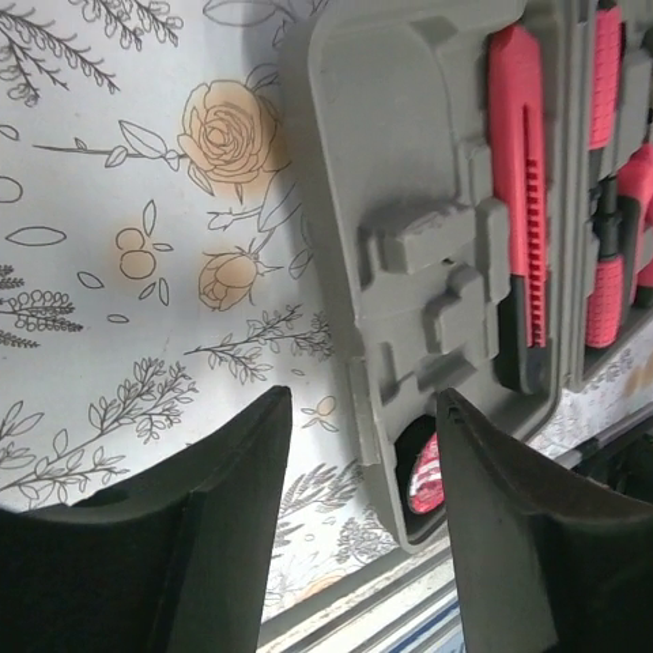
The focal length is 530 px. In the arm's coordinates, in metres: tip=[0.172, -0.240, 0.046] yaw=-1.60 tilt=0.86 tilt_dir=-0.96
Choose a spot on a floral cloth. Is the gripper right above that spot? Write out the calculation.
Floral cloth: at (128, 285)
Where the gripper would land: (283, 355)
Error right in the image: about -0.044 m
Error up in the image: about 0.035 m
Image right, in the arm's axes = (cos(yaw), sin(yaw)) = (cos(-1.60), sin(-1.60)) = (-0.029, -1.000)
Image up, in the arm's axes = (-sin(yaw), cos(yaw)) = (1.000, -0.029)
Move = error right * image right + error up * image up = -0.044 * (-0.029, -1.000) + 0.035 * (1.000, -0.029) = (0.036, 0.043) m
Target = tip + move = (0.172, -0.240) + (0.036, 0.043) = (0.208, -0.197) m
Length of the move = sqrt(0.036^2 + 0.043^2) = 0.056 m
Lined up (within 0.02 m)? 0.056 >= 0.02, so no
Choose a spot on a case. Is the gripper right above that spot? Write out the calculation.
Case: at (385, 78)
Where the gripper would land: (283, 355)
Error right in the image: about 0.034 m
Error up in the image: about 0.084 m
Image right, in the arm's axes = (cos(yaw), sin(yaw)) = (cos(-1.60), sin(-1.60)) = (-0.029, -1.000)
Image up, in the arm's axes = (-sin(yaw), cos(yaw)) = (1.000, -0.029)
Move = error right * image right + error up * image up = 0.034 * (-0.029, -1.000) + 0.084 * (1.000, -0.029) = (0.083, -0.036) m
Target = tip + move = (0.172, -0.240) + (0.083, -0.036) = (0.255, -0.276) m
Length of the move = sqrt(0.083^2 + (-0.036)^2) = 0.090 m
Lined up (within 0.02 m)? 0.090 >= 0.02, so no
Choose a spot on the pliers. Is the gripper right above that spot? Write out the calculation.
Pliers: at (648, 177)
Where the gripper would land: (283, 355)
Error right in the image: about 0.202 m
Error up in the image: about 0.045 m
Image right, in the arm's axes = (cos(yaw), sin(yaw)) = (cos(-1.60), sin(-1.60)) = (-0.029, -1.000)
Image up, in the arm's axes = (-sin(yaw), cos(yaw)) = (1.000, -0.029)
Move = error right * image right + error up * image up = 0.202 * (-0.029, -1.000) + 0.045 * (1.000, -0.029) = (0.039, -0.203) m
Target = tip + move = (0.172, -0.240) + (0.039, -0.203) = (0.211, -0.443) m
Length of the move = sqrt(0.039^2 + (-0.203)^2) = 0.207 m
Lined up (within 0.02 m)? 0.207 >= 0.02, so no
